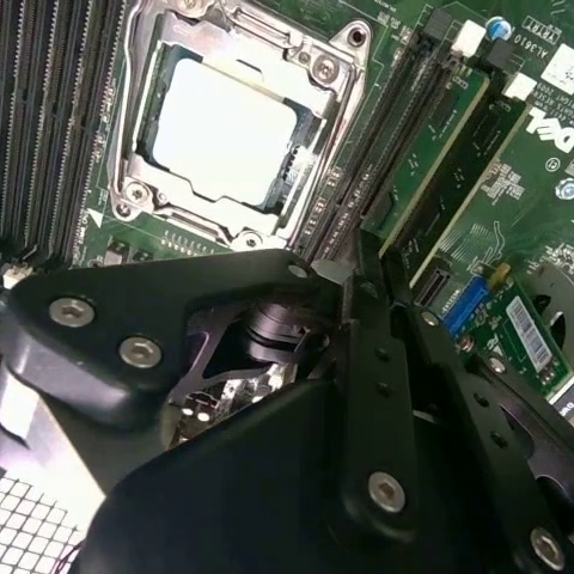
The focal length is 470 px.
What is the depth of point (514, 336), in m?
0.16
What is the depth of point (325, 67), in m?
0.15
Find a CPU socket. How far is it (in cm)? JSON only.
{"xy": [223, 126], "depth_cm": 16.2}
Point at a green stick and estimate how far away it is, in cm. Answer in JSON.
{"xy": [438, 148], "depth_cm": 15.4}
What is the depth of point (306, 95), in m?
0.16
